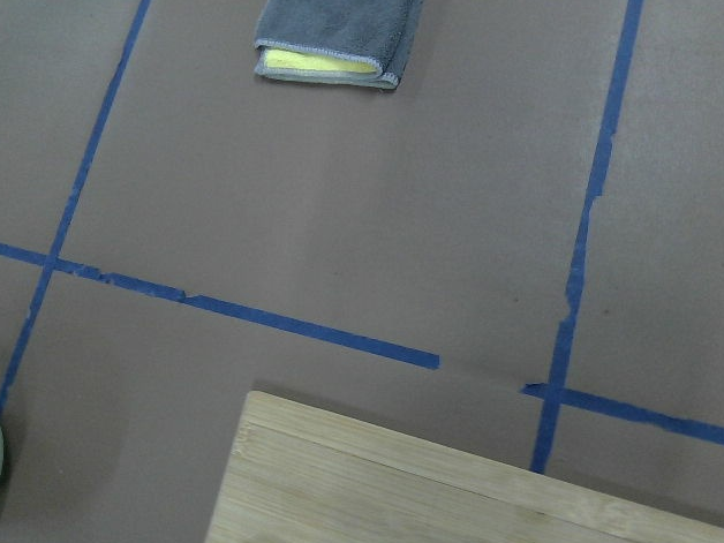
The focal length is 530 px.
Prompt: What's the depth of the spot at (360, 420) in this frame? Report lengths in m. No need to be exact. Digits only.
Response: 0.35

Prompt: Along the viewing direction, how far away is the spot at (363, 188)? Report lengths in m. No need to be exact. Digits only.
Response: 0.39

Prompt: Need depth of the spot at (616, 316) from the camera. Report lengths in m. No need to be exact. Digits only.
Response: 0.33

